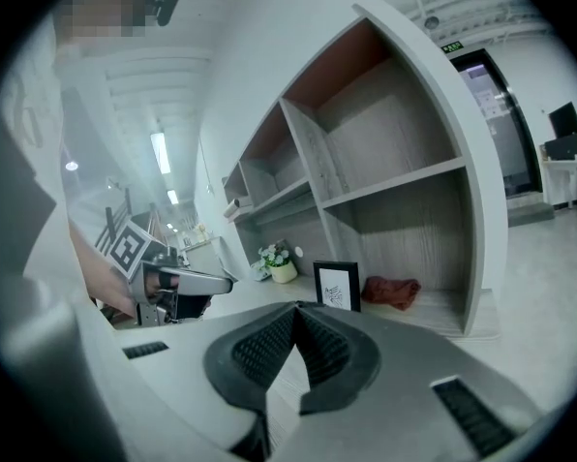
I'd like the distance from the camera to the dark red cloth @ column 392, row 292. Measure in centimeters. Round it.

About 29 centimeters

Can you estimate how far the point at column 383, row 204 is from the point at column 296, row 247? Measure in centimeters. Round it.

About 41 centimeters

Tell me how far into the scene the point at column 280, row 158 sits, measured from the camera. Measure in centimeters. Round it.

About 54 centimeters

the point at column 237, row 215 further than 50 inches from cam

No

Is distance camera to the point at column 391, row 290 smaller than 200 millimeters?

No

